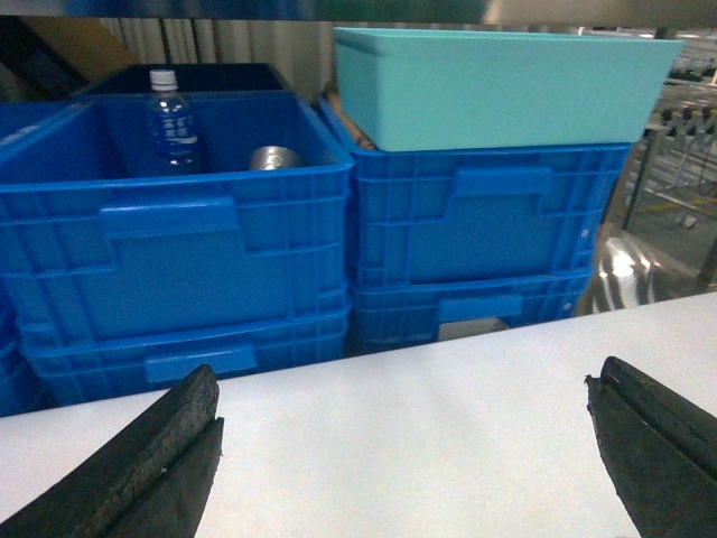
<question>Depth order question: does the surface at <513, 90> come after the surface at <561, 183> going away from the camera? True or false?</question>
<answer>false</answer>
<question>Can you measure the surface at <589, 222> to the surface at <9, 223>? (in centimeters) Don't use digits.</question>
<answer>fifty-seven centimetres</answer>
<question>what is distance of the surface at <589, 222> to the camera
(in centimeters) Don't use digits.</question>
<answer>fifty-four centimetres</answer>
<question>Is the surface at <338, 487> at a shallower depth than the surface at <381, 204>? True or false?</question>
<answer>true</answer>
